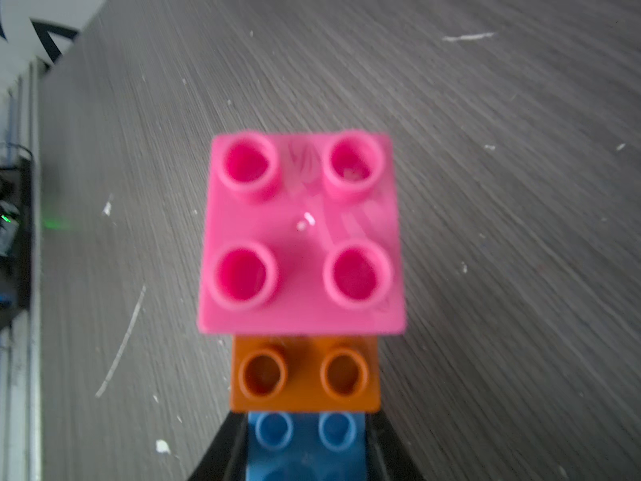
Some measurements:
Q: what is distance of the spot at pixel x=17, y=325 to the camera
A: Approximately 252 mm
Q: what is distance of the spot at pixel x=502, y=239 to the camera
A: Approximately 112 mm
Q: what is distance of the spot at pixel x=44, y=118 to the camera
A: Approximately 367 mm
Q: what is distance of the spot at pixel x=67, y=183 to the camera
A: Approximately 284 mm
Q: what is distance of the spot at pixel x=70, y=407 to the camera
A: Approximately 195 mm
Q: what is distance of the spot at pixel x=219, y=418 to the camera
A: Approximately 144 mm
